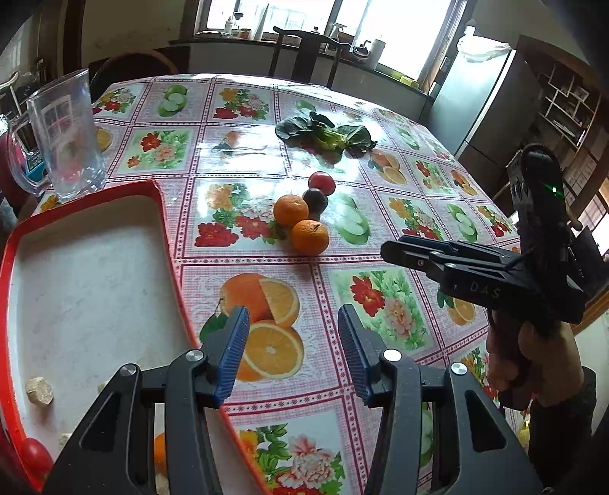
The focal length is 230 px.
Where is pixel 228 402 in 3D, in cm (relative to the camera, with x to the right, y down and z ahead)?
(-4.5, 10.5, 13.3)

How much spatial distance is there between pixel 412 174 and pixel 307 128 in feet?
0.706

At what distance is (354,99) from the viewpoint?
0.472m

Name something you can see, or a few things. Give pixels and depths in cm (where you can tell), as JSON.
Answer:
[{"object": "leafy green vegetable", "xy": [327, 133], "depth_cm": 33.4}, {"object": "clear glass pitcher", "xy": [64, 133]}, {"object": "dark plum", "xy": [315, 201], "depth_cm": 25.2}, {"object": "red-rimmed white tray", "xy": [167, 236], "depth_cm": 16.4}, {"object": "round red fruit", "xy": [321, 183], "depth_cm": 26.4}]

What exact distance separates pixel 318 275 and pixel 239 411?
0.136 meters

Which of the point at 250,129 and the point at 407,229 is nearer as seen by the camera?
the point at 407,229

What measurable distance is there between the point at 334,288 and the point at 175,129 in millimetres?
318

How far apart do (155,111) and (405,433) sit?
450 millimetres

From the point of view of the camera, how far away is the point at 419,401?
51mm

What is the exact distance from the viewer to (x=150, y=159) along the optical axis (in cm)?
25.6

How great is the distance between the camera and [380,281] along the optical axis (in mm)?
228

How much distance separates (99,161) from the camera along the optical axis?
20.2 centimetres

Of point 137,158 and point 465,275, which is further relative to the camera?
point 137,158

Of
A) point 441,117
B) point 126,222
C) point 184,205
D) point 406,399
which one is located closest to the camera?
point 406,399

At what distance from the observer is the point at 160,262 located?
17.8 cm

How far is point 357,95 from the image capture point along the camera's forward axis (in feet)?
4.320

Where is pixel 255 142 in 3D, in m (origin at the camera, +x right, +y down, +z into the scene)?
(-0.054, -0.159, 0.318)

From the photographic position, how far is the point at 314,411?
14.1 cm
